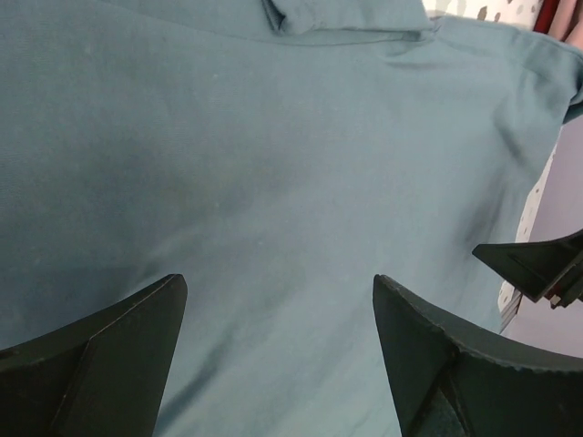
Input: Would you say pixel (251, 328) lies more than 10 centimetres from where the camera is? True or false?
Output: True.
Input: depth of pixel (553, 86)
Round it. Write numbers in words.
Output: Thirty-eight centimetres.
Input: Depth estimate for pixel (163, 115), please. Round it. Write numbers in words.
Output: Fourteen centimetres.
